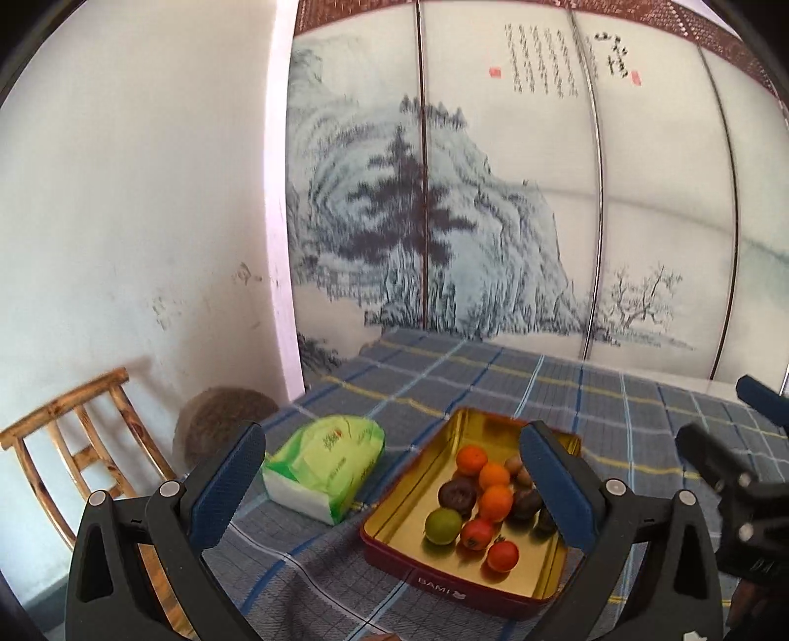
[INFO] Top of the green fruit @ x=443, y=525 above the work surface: 3.4 centimetres
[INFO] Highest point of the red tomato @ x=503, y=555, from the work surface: 2.8 centimetres
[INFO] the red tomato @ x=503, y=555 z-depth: 20.1 centimetres
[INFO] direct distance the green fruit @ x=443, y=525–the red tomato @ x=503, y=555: 6.5 centimetres
